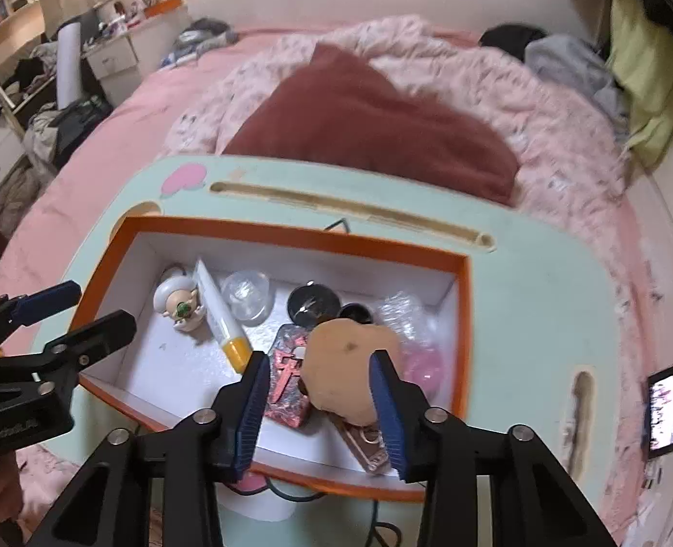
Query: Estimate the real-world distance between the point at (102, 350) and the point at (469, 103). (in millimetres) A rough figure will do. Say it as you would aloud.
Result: seven hundred five millimetres
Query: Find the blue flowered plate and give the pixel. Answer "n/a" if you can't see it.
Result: n/a
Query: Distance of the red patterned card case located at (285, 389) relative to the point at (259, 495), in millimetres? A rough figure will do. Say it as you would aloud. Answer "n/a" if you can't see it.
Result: eighty-one millimetres
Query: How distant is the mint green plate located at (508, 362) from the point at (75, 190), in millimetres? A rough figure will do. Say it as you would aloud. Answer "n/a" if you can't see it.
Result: n/a
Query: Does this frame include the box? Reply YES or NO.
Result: YES
